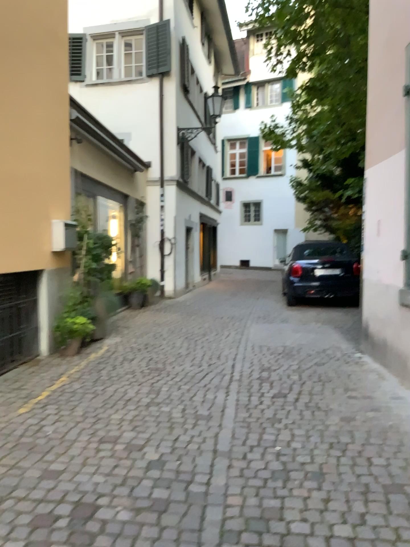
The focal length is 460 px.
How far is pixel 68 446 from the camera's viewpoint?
2869 millimetres

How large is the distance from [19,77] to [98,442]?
3.41 m

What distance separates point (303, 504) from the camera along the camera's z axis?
226 cm

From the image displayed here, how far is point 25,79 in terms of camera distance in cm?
444

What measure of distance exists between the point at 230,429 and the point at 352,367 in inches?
77.3

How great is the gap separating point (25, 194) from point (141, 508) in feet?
10.8

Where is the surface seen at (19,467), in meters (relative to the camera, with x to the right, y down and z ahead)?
(-1.05, 1.14, 2.59)

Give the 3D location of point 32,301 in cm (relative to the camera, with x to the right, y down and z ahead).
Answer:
(-180, 35, 477)

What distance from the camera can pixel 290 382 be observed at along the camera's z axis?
4.22 meters

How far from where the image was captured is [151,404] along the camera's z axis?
365cm

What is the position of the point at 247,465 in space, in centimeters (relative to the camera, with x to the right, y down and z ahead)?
(25, 115, 265)

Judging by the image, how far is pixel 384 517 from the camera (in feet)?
7.08

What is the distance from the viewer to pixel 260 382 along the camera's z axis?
4.24m

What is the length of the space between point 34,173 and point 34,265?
935 millimetres

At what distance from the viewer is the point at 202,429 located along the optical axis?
317 centimetres

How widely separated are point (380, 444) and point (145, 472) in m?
1.49

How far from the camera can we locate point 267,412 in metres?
3.50
